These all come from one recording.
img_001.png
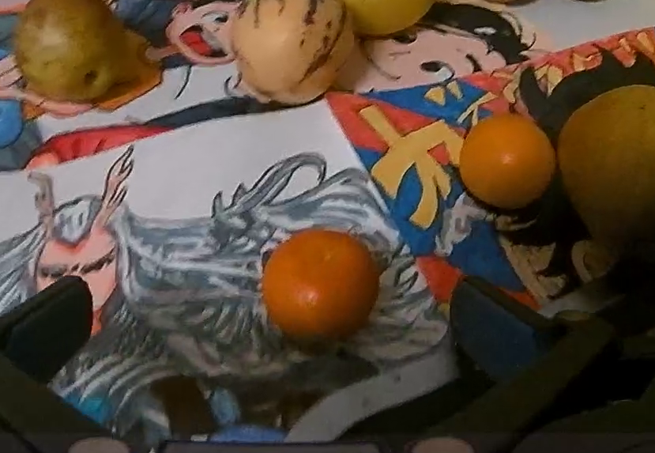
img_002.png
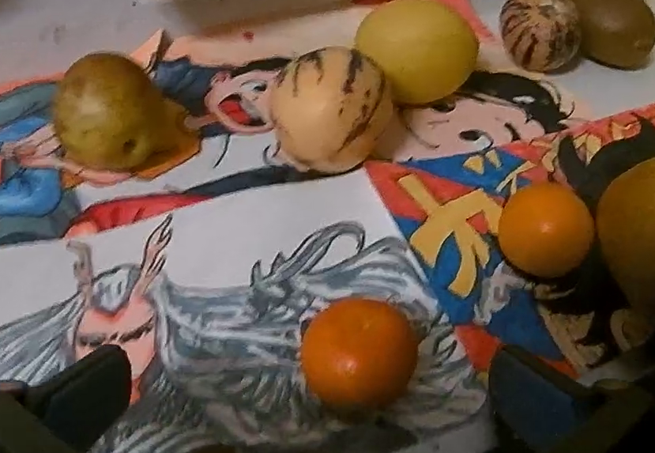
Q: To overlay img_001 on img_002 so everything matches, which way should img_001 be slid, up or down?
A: down
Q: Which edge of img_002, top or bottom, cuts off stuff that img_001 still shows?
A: bottom
